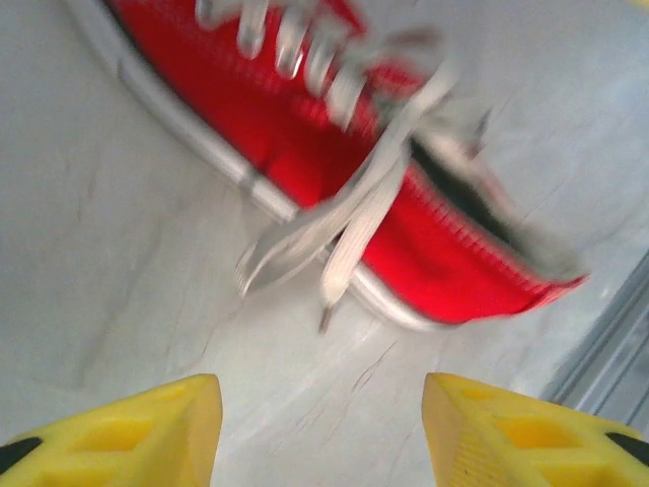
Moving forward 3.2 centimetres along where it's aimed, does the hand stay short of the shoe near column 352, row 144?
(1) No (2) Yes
2
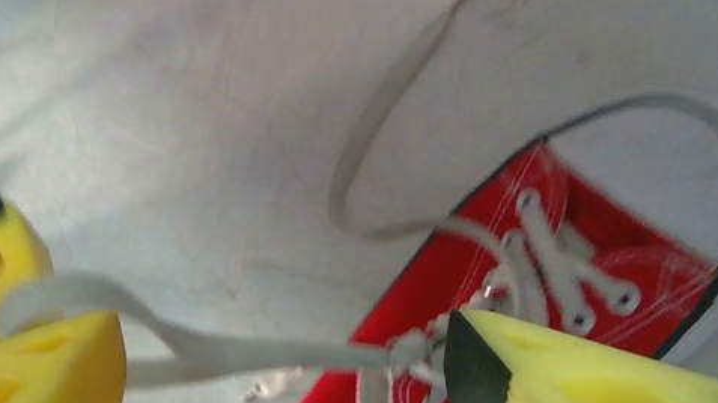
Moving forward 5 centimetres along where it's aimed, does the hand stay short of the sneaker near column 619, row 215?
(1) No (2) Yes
2
